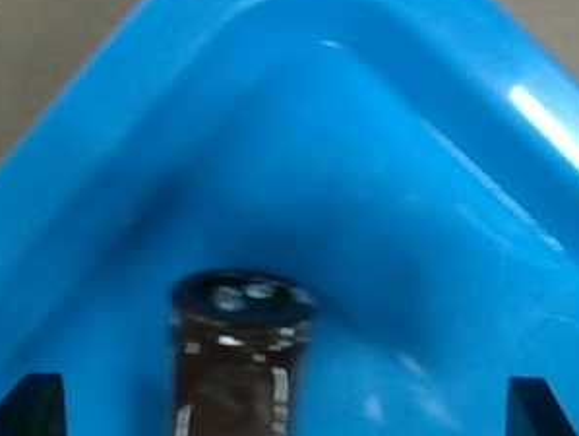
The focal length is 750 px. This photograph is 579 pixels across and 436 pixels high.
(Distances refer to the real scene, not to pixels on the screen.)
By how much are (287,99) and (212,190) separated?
2.6 cm

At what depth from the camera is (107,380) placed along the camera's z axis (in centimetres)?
17.8

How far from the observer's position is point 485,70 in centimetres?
12.8

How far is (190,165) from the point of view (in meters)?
0.16

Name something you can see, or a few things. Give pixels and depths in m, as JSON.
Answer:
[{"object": "capacitor", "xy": [227, 427], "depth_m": 0.150}]

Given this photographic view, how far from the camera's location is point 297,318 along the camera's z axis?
5.92 inches

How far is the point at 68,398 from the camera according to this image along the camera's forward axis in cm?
17.9

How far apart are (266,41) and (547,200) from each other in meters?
0.07

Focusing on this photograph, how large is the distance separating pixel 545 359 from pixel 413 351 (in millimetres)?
31

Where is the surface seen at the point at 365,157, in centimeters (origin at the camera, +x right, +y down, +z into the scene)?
(1.7, -1.3, 16.3)

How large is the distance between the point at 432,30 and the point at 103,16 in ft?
0.24

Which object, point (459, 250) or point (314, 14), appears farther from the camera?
point (459, 250)

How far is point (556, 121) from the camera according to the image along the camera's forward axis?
13.0 centimetres

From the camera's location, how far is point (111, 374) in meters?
0.18

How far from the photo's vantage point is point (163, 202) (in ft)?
0.54

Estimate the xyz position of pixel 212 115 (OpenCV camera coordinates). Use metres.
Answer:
(-0.016, -0.022, 0.157)
